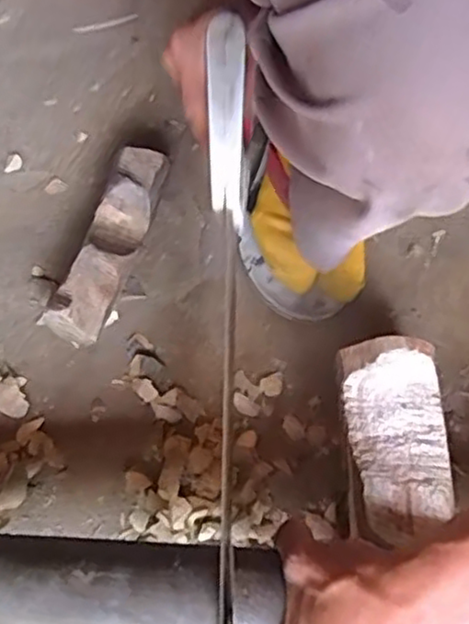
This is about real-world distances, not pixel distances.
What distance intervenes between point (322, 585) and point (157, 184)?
0.323 metres

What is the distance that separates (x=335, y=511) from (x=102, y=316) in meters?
0.220

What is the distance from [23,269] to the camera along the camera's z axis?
0.565 metres

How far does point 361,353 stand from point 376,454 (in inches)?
2.66

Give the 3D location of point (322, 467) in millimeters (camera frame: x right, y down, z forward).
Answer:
(64, 112, 520)

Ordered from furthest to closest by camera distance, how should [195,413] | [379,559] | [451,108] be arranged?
[195,413] > [379,559] > [451,108]

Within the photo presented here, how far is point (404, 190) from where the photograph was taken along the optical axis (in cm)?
21.6

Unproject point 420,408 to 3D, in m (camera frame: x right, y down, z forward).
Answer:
(0.128, 0.065, 0.490)

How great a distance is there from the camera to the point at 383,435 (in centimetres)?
48.4

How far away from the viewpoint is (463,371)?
0.548m

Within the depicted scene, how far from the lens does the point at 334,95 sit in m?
0.197

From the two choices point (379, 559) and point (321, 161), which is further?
point (379, 559)

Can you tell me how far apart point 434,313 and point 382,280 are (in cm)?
4.8

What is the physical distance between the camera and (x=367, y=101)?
0.188m

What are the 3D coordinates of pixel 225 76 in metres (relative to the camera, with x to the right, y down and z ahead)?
(-0.005, -0.148, 0.417)

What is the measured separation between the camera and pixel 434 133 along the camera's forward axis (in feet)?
0.616

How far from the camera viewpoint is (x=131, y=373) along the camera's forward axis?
1.760 ft

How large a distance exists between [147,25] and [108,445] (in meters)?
0.397

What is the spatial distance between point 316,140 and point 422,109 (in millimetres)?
49

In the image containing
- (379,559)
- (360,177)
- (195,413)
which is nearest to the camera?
(360,177)

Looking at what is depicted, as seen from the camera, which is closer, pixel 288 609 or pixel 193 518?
pixel 288 609

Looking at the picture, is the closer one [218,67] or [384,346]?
[218,67]

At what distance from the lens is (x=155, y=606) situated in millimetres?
393
